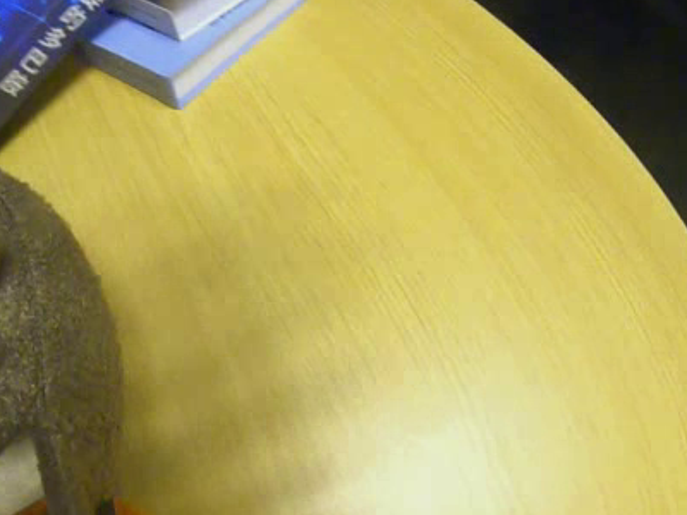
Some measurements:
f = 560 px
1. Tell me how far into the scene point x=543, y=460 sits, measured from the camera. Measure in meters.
Close to 0.266 m.
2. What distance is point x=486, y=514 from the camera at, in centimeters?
Close to 25.5 cm.
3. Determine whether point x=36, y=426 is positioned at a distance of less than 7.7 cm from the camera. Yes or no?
no
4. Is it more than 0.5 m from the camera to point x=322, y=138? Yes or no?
no
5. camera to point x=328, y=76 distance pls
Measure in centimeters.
Roughly 36.7 cm.
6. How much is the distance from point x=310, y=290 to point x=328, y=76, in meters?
~0.173 m
